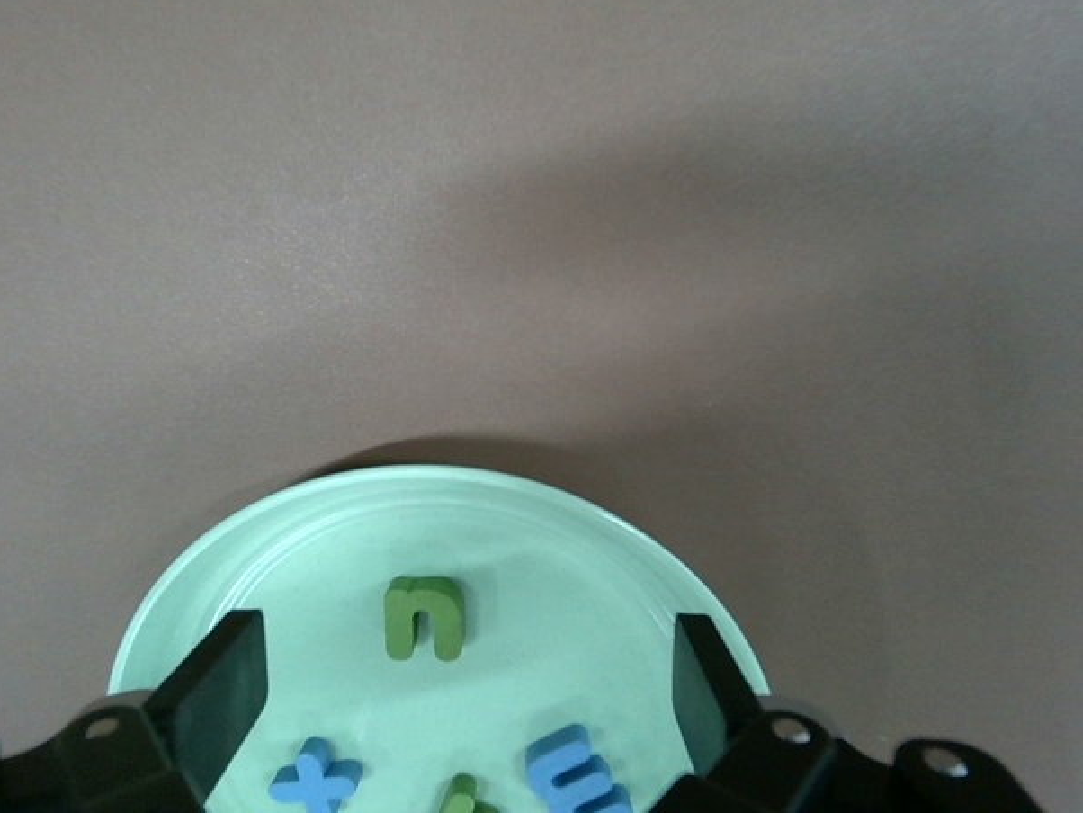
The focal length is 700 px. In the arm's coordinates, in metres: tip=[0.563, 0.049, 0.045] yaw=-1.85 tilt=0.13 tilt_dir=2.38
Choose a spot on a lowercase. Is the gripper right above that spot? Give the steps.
Lowercase: pixel (421, 590)
Spot straight below the gripper: (488, 563)
Offset right in the picture ≈ -0.018 m
Offset up in the picture ≈ -0.005 m
Picture right, in the arm's axes = (cos(yaw), sin(yaw)) = (cos(-1.85), sin(-1.85)) = (-0.276, -0.961)
Picture up, in the arm's axes = (-sin(yaw), cos(yaw)) = (0.961, -0.276)
Move = offset right × picture right + offset up × picture up = -0.018 × (-0.276, -0.961) + (-0.005) × (0.961, -0.276) = (0.000, 0.019) m
New position = tip + move = (0.563, 0.049) + (0.000, 0.019) = (0.563, 0.068) m
Length of the move = √(0.000² + 0.019²) = 0.019 m
Lined up (within 0.02 m)? 0.019 < 0.02, so yes
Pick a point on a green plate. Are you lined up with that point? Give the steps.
Green plate: pixel (562, 545)
Spot straight below the gripper: (488, 563)
Offset right in the picture ≈ 0.022 m
Offset up in the picture ≈ 0.006 m
Picture right, in the arm's axes = (cos(yaw), sin(yaw)) = (cos(-1.85), sin(-1.85)) = (-0.276, -0.961)
Picture up, in the arm's axes = (-sin(yaw), cos(yaw)) = (0.961, -0.276)
Move = offset right × picture right + offset up × picture up = 0.022 × (-0.276, -0.961) + 0.006 × (0.961, -0.276) = (0.000, -0.023) m
New position = tip + move = (0.563, 0.049) + (0.000, -0.023) = (0.563, 0.026) m
Length of the move = √(0.000² + (-0.023)²) = 0.023 m
Lined up (within 0.02 m)? 0.023 ≥ 0.02, so no
